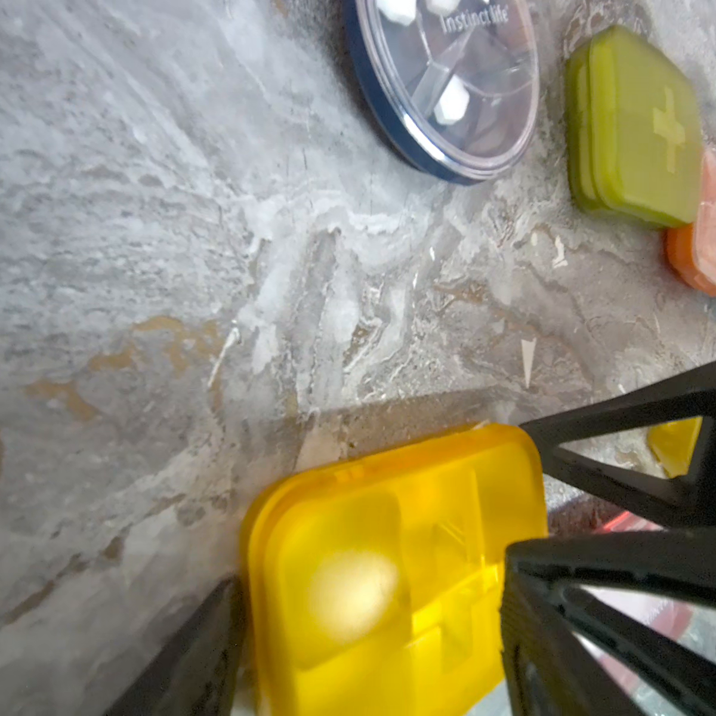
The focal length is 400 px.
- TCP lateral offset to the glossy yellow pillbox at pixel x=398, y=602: 0.007 metres to the right
